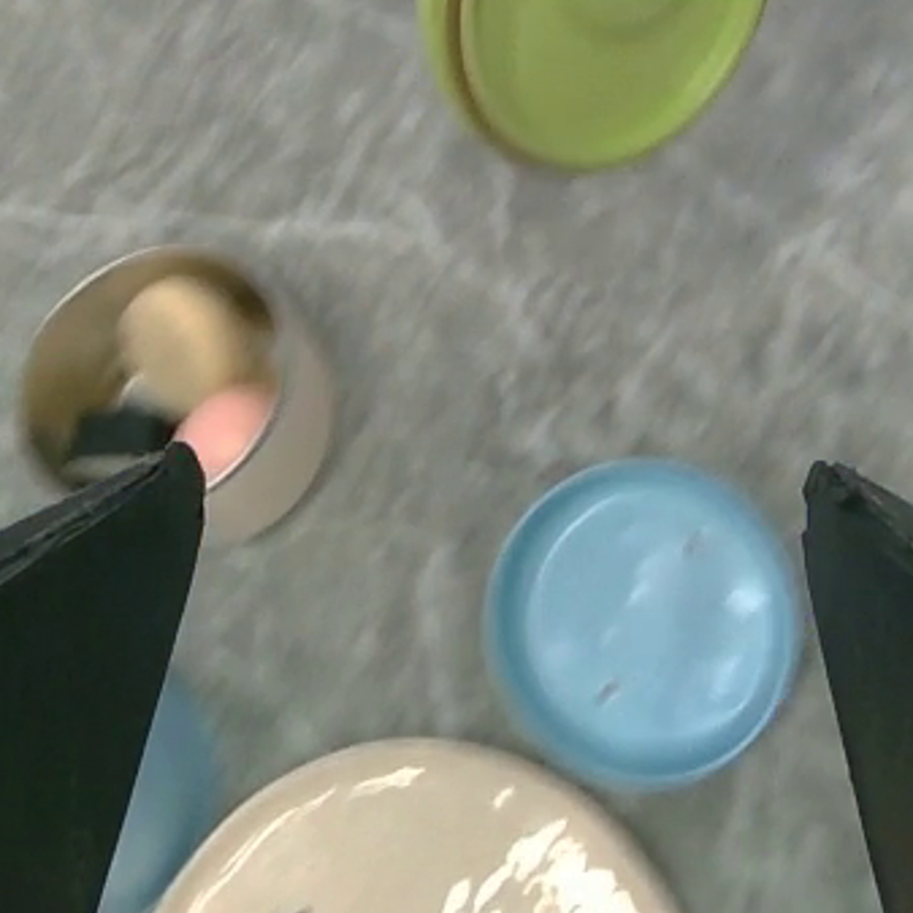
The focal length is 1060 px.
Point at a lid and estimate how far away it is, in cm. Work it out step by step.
Position in the image: (643, 638)
Endpoints: (643, 461), (643, 787)
Size in pixels = 787 − 461 = 326 px
Physical size ≈ 11.4 cm
Depth = focal length × physical size / size in pixels = 1060 × 11.4 / 326 = 37.1 cm
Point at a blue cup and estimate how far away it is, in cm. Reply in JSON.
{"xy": [169, 819], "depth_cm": 38.3}
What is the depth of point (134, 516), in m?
0.127
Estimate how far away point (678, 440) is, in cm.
43.6
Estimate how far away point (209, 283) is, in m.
0.441
